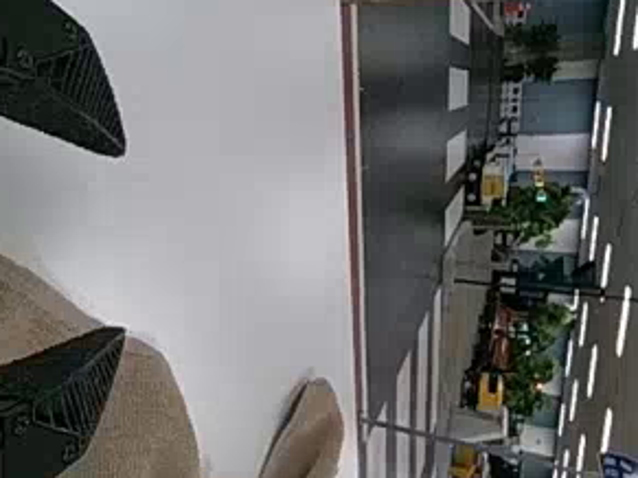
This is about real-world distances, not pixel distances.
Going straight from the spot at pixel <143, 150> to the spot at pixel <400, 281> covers 14.1 feet.
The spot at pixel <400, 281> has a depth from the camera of 14.7 feet.
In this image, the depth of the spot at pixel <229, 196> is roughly 1.2 feet.
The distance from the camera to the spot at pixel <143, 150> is 1.0 feet.
